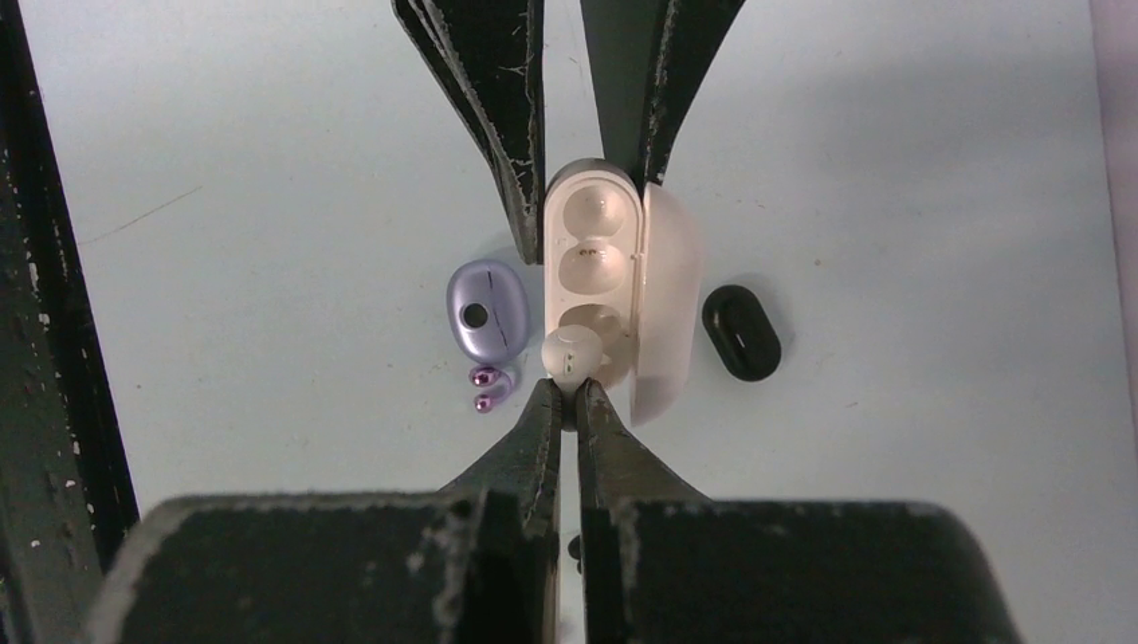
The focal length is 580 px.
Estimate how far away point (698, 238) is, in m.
0.132
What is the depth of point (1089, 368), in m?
0.441
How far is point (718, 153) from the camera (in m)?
0.387
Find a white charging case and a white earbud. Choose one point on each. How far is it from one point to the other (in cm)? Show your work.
White charging case: at (622, 240), depth ≈ 14.2 cm
White earbud: at (571, 348), depth ≈ 14.2 cm
Offset across the image ≈ 2.9 cm
Depth offset = 14.2 − 14.2 = 0.0 cm
Distance = √(offset across the image² + depth offset²) = √(2.9² + 0.0²) = 2.9 cm
